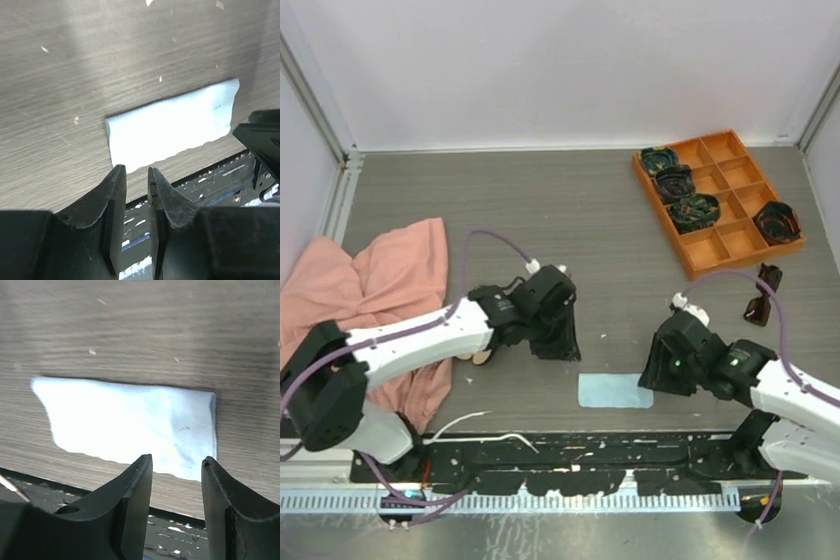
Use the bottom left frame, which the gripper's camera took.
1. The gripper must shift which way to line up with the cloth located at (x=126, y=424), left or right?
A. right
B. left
B
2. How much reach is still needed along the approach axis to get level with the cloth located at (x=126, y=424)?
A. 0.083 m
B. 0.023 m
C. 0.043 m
C
